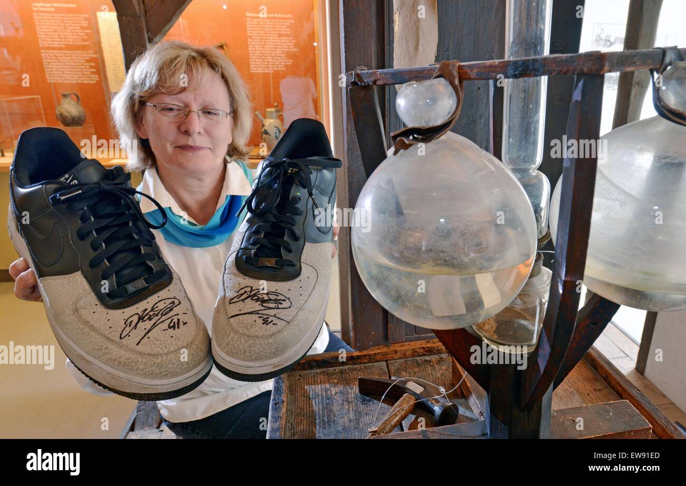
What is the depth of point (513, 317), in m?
0.506
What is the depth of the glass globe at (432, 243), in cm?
35.4
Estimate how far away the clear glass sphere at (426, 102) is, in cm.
34.5
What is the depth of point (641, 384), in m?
1.747
